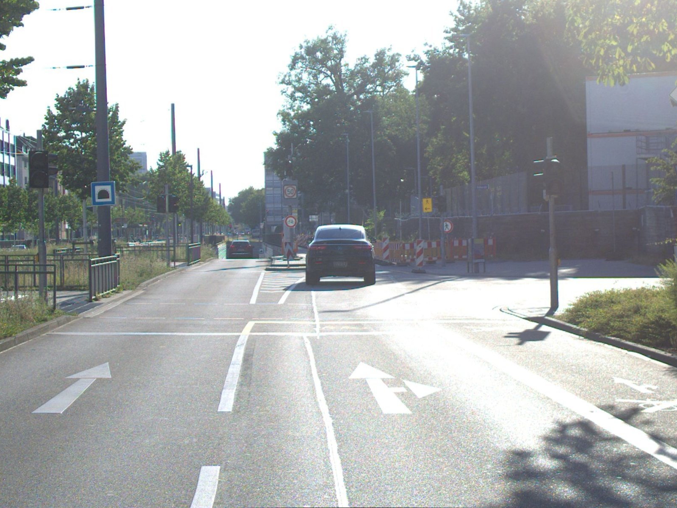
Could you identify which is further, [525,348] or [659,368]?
[525,348]

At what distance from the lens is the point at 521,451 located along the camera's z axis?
1038cm

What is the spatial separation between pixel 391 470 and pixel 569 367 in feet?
25.0

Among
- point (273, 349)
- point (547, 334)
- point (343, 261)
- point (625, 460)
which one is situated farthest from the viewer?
point (343, 261)

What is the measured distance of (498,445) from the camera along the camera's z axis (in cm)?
1060

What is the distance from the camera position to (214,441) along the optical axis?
10662 mm

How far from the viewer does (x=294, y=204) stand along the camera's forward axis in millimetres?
71552

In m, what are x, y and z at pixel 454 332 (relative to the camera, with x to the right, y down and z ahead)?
(1.79, 1.21, 22.36)

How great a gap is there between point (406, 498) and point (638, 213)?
56.7 metres

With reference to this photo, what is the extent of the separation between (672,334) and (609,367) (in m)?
2.81

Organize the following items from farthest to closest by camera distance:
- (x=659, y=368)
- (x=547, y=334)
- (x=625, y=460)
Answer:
(x=547, y=334) > (x=659, y=368) > (x=625, y=460)

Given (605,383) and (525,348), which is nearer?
(605,383)

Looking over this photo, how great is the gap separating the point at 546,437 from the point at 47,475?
3933mm

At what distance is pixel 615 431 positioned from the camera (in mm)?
11496

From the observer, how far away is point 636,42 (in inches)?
917

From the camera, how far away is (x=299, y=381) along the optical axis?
15203 mm

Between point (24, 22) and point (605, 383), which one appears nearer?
point (605, 383)

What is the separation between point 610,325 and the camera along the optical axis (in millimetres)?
21120

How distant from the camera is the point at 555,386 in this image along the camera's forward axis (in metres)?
14.7

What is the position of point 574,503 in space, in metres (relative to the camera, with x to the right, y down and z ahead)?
(1.34, 1.40, 8.22)

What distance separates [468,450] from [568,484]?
1482 mm

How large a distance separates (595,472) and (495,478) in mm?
776

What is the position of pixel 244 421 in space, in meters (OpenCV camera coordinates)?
(-0.76, 1.34, 11.69)
